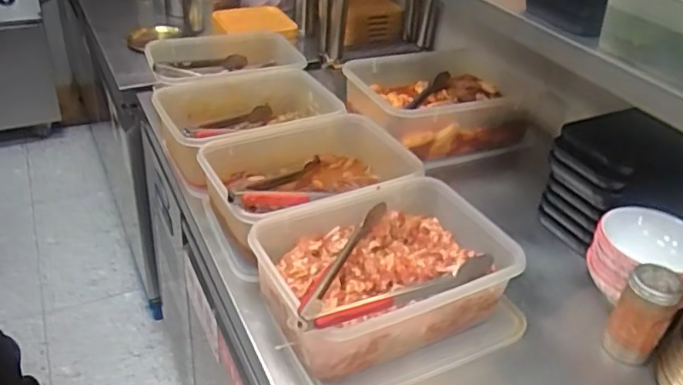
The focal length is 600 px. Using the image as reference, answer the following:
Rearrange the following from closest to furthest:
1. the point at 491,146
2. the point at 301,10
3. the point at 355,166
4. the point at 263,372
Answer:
the point at 263,372, the point at 355,166, the point at 491,146, the point at 301,10

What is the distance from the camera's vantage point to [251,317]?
0.783 meters

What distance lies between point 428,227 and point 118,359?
46.37 inches

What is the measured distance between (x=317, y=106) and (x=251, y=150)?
0.732 ft

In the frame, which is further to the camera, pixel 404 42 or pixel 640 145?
pixel 404 42

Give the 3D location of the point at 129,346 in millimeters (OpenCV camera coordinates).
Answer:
(-616, 448, 1706)

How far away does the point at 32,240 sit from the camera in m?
1.982

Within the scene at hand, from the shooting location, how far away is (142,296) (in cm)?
184.0

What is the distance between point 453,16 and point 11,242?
1613mm

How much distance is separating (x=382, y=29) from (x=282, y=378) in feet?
3.496

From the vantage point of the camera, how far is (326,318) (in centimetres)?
61.9

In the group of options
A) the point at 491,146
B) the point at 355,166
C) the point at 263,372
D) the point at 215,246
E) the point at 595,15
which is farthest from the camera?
the point at 491,146

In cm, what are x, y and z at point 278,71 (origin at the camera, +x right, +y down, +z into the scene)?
(-12.3, -23.4, 114.0)

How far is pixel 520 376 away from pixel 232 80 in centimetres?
71.4

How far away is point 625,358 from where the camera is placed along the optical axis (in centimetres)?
77.3

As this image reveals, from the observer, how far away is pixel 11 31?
7.238ft

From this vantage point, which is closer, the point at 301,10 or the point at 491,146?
the point at 491,146

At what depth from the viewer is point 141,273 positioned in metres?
1.900

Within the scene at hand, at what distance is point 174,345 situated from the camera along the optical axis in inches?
66.88

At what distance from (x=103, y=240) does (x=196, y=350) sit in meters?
0.612

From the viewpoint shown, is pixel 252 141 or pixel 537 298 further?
pixel 252 141

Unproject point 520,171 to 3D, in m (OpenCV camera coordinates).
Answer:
(0.324, -0.039, 1.114)

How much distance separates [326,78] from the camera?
1.396 metres
